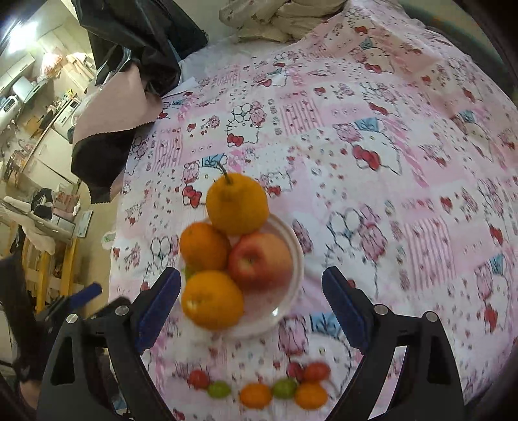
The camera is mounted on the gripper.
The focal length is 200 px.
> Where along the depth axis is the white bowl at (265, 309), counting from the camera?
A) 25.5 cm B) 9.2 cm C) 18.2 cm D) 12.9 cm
A)
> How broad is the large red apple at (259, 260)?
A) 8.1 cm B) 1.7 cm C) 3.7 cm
A)
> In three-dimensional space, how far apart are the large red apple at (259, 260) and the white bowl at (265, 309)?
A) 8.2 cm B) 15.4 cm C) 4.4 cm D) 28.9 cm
A)
